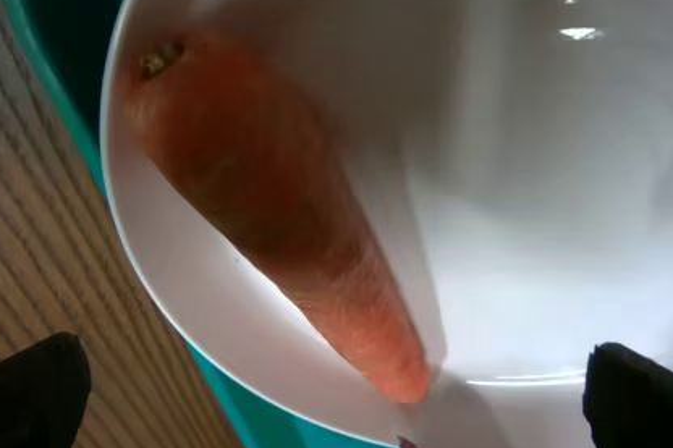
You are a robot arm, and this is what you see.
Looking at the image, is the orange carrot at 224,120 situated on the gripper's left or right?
left
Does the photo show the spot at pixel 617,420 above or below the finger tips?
below
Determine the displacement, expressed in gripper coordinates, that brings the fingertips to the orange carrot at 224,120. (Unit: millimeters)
left by 17 millimeters, up by 44 millimeters and forward by 8 millimeters
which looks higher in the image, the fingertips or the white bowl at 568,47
the white bowl at 568,47
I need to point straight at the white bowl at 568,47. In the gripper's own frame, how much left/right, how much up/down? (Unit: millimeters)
right by 45 millimeters and up by 50 millimeters
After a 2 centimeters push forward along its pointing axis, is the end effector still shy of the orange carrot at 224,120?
no
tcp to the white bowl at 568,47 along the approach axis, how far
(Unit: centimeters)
~3.1 centimeters
